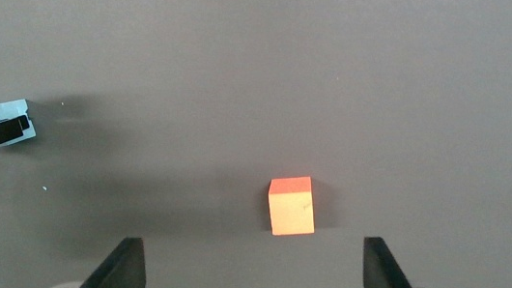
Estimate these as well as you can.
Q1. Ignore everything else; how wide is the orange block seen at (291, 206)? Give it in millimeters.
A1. 62 mm

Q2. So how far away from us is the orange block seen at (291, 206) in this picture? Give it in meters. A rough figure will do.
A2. 0.53 m

